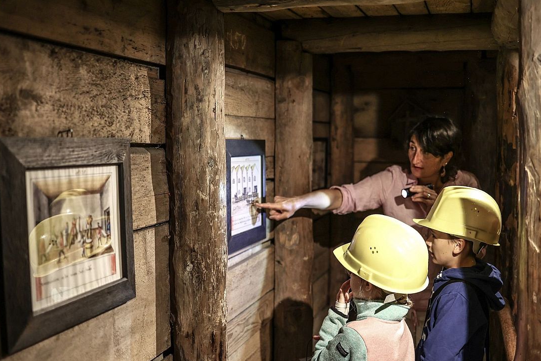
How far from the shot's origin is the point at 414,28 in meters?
2.91

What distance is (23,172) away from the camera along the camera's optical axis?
1.32 m

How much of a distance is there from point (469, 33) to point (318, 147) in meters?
1.40

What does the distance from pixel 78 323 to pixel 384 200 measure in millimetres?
2141

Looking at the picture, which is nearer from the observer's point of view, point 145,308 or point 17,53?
point 17,53

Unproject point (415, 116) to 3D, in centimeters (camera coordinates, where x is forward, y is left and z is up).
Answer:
(389, -112, 50)

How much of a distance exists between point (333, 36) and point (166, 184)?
61.3 inches

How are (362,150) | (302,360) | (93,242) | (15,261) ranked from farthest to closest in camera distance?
(362,150), (302,360), (93,242), (15,261)

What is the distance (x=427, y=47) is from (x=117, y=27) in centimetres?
200

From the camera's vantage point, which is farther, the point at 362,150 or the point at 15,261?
the point at 362,150

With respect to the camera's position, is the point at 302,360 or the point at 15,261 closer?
the point at 15,261

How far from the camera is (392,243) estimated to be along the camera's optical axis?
184 cm

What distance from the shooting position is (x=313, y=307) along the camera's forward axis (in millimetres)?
3882

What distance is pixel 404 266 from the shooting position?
71.6 inches

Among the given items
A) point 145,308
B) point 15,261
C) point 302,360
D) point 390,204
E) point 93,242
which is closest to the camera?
point 15,261

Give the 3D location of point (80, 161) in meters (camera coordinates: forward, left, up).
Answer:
(1.51, 0.56, 0.06)

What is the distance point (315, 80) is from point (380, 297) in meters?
2.19

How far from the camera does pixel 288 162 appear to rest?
3068 millimetres

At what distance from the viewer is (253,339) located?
115 inches

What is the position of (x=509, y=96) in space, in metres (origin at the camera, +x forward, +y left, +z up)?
(2.99, -1.43, 0.50)

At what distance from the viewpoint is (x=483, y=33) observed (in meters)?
2.89

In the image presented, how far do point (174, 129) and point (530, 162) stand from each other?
1.30 m

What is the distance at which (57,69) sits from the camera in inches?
57.7
